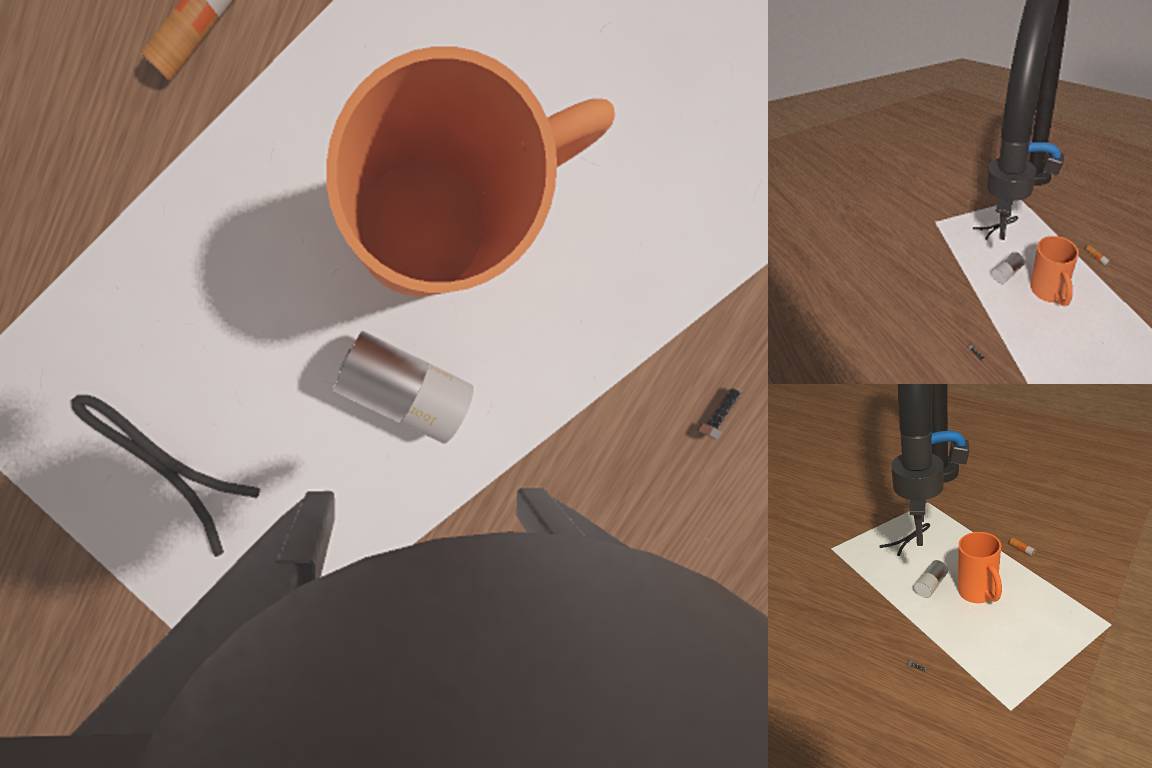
depth of point x=691, y=111
A: 37 cm B: 115 cm C: 65 cm D: 21 cm
D

Say the depth of the bolt at x=720, y=414.
A: 23 cm B: 82 cm C: 153 cm D: 43 cm
A

Could you estimate how far the battery at x=404, y=388 is from the camera?
A: 7 cm B: 36 cm C: 20 cm D: 12 cm
C

What's the depth to the mug at x=448, y=168?
A: 30 cm B: 15 cm C: 21 cm D: 11 cm
C

Work out how far point x=684, y=536 is from the camera's viewpoint.
A: 6 cm B: 13 cm C: 25 cm D: 49 cm
C

Which has the lower depth value, point x=343, y=37 or point x=608, y=523?
A: point x=343, y=37 B: point x=608, y=523
A

Point x=762, y=491 — depth?
A: 47 cm B: 7 cm C: 24 cm D: 13 cm
C

how far is the bolt at x=720, y=414 from the mug at x=448, y=168 in real life
A: 10 cm B: 19 cm
B

